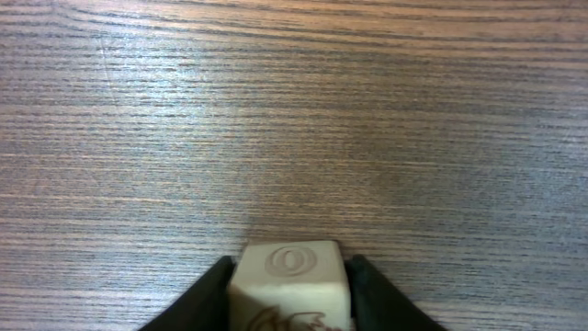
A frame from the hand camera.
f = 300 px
Camera distance of the spot at [190, 262]?
Answer: Approximately 10.6 centimeters.
Camera-to-spot at [89, 297] range?
Answer: Approximately 11.0 centimeters.
How far off is the spot at [194, 299] from whoever took this picture?
Answer: Approximately 6.5 centimeters.
How far from the camera would you say the spot at [548, 101] is?
Answer: Approximately 9.5 centimeters.
